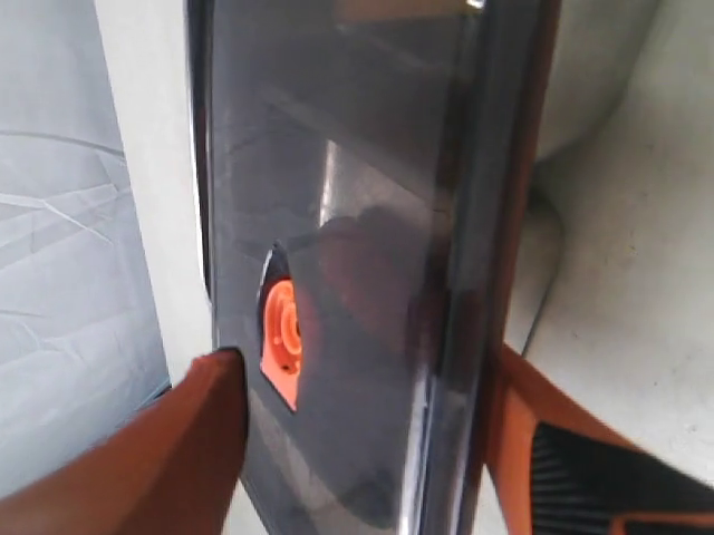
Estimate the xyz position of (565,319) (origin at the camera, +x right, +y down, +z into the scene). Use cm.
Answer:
(6.9, 2.5, 18.1)

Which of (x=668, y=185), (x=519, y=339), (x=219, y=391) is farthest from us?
(x=519, y=339)

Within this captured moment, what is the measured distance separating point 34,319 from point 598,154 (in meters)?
0.615

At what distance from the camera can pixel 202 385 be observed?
0.097 meters

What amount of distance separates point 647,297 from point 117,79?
1.547 ft

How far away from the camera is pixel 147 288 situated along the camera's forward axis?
66.4cm

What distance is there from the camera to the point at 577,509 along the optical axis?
2.80 inches

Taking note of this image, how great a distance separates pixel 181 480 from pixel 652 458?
66mm

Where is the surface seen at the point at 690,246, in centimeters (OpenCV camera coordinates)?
(8.6, 0.1, 14.3)

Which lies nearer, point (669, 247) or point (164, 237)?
point (669, 247)

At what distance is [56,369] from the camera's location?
62.9 centimetres

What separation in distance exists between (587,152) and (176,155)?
34.1 cm

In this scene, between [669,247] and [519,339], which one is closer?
[669,247]

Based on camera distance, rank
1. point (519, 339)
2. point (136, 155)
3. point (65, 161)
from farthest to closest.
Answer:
point (65, 161) → point (136, 155) → point (519, 339)

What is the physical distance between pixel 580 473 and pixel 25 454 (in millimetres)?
746

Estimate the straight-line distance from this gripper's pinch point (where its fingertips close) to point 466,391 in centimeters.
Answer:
2.3

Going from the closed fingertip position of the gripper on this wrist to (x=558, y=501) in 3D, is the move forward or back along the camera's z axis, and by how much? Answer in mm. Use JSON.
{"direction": "back", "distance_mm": 42}

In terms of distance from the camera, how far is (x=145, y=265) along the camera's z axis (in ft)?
2.148

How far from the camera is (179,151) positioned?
1.378ft

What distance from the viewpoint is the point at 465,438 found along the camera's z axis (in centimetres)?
11.0

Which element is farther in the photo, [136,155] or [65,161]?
[65,161]

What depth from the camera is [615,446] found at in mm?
78

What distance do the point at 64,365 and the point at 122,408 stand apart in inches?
4.60

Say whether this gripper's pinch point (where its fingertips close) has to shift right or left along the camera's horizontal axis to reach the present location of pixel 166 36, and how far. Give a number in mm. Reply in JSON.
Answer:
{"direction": "left", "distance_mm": 131}

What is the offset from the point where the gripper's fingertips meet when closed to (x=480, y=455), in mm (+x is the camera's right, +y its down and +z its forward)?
(23, 11, -9)

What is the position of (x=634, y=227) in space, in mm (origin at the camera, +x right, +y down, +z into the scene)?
(77, -4, 153)

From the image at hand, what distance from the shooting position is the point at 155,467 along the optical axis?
0.240 ft
